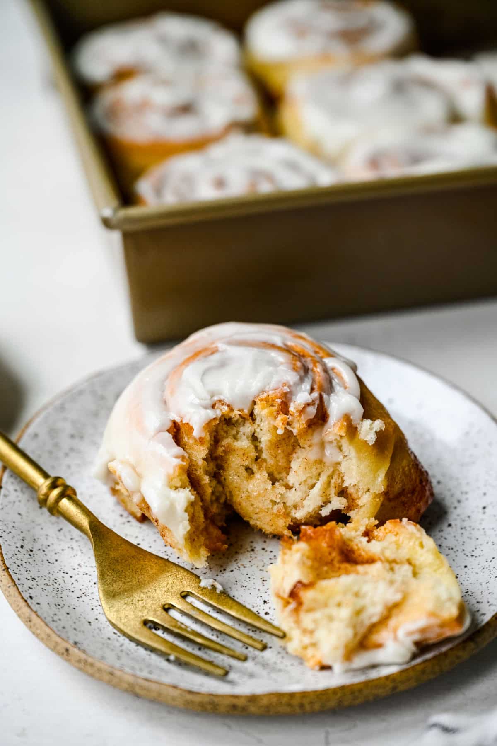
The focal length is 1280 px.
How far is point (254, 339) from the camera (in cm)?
37.2
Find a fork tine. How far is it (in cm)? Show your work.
Pixel: (173, 650)
Edges: (120, 630), (226, 674)
Span in pixels = √((226 - 120)² + (674 - 630)²) = 115 px
Physical span ≈ 2.8 cm
Distance = focal length × physical span / span in pixels = 1280 × 2.8 / 115 = 31.2 cm
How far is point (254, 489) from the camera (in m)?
0.363
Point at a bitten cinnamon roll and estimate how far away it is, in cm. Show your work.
Pixel: (254, 439)
Edges: (104, 435), (408, 448)
Span in pixels = √((408 - 104)² + (448 - 435)²) = 304 px
Physical span ≈ 8.4 cm
Distance = focal length × physical span / span in pixels = 1280 × 8.4 / 304 = 35.4 cm
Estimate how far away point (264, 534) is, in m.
0.365
